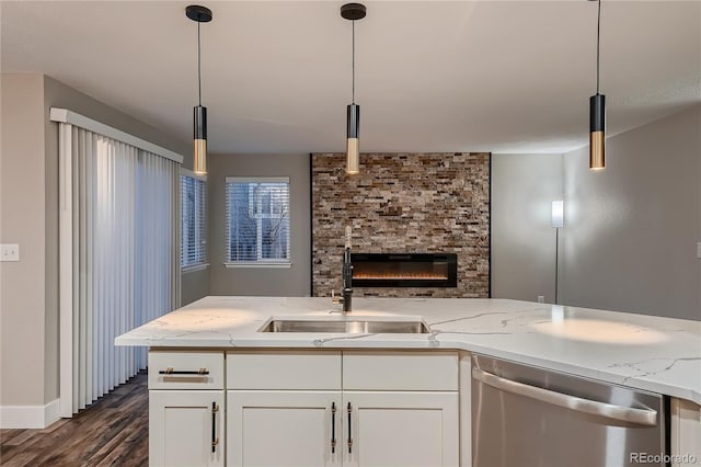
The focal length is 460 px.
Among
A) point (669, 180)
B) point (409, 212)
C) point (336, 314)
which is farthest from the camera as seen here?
point (409, 212)

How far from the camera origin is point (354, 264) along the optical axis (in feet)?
20.8

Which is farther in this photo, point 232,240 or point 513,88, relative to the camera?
point 232,240

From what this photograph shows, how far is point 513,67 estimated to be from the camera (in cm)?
294

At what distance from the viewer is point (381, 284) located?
20.7 feet

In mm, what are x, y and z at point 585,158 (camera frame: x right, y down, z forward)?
(2987, -954, 5820)

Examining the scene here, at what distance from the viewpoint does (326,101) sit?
3705 mm

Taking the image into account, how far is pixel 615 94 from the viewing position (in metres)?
3.53

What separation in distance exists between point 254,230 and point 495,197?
3.45 m

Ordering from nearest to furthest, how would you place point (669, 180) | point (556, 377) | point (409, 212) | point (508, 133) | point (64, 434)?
point (556, 377), point (64, 434), point (669, 180), point (508, 133), point (409, 212)

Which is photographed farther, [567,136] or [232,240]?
[232,240]

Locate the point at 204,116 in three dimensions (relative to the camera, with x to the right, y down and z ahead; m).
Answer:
(-0.69, -0.55, 2.16)

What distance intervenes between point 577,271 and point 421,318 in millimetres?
4480

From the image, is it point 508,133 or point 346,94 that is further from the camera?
point 508,133

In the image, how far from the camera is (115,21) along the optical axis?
7.54 ft

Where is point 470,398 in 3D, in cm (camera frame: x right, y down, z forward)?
(49, 67, 186)

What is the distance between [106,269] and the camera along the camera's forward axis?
12.1 ft

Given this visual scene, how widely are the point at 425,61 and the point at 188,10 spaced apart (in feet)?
4.58

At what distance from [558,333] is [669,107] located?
10.1 feet

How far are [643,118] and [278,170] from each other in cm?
432

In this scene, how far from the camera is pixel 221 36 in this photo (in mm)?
2471

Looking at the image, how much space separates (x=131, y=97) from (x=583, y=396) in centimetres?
362

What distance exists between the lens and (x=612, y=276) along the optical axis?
515 cm
